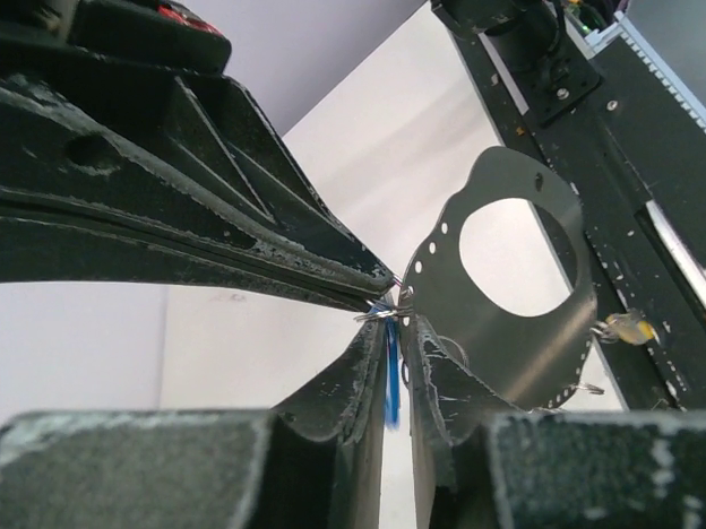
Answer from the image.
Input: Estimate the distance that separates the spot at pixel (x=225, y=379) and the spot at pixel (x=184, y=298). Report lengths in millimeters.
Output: 244 mm
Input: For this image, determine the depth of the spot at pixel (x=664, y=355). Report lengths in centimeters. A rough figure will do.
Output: 33 cm or so.
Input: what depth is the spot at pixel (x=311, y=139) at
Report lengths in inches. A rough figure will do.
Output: Around 32 in.
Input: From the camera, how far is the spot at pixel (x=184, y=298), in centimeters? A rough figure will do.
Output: I'd say 93 cm.
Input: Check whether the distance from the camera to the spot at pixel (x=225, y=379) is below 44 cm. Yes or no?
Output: No
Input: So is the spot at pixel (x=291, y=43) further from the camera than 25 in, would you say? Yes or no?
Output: Yes
